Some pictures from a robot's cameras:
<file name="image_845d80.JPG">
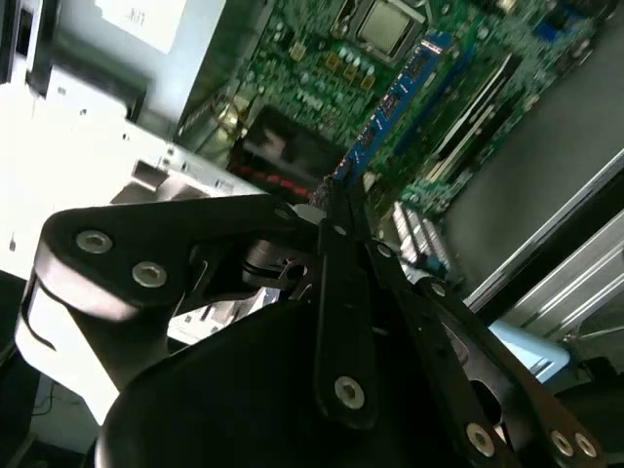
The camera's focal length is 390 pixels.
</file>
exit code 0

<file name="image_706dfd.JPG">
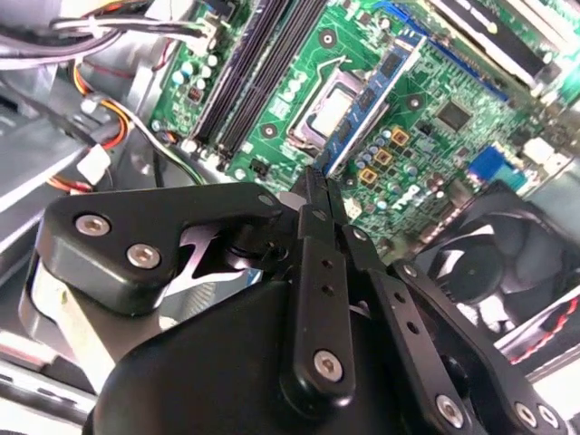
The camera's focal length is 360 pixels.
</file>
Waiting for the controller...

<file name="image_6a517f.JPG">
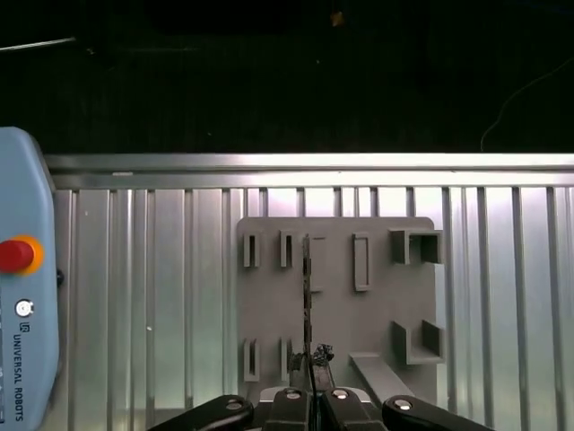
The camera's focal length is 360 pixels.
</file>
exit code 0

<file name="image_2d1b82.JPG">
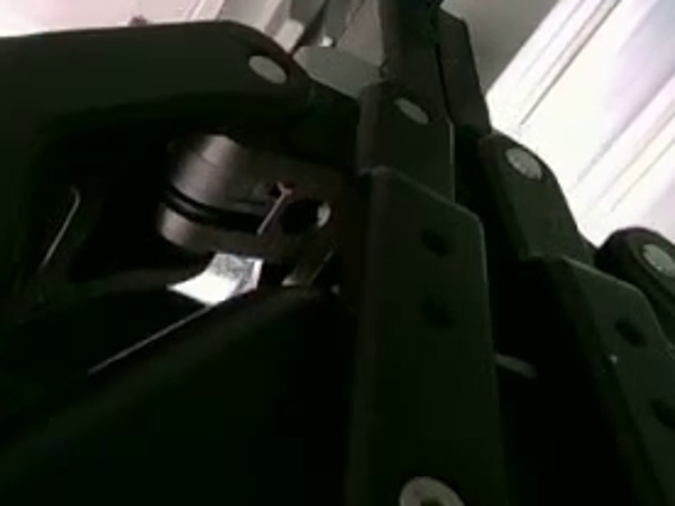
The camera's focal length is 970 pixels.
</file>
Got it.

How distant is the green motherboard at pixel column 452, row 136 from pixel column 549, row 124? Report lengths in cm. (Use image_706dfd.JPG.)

6.2 cm

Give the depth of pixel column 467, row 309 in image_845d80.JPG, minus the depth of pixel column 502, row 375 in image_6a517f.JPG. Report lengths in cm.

-25.9 cm

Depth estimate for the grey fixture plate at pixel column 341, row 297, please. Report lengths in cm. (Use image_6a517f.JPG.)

36.9 cm

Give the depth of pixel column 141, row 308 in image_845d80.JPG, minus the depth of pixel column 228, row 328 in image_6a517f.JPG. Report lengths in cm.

-30.1 cm

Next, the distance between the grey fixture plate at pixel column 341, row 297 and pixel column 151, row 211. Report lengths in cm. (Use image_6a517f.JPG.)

21.9 cm

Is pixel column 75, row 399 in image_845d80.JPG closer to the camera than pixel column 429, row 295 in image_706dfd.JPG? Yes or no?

no

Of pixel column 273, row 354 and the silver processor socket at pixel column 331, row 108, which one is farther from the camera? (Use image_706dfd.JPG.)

the silver processor socket at pixel column 331, row 108

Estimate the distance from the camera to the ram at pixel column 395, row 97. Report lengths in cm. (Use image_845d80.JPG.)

16.2 cm

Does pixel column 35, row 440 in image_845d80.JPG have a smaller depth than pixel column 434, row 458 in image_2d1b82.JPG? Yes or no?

no

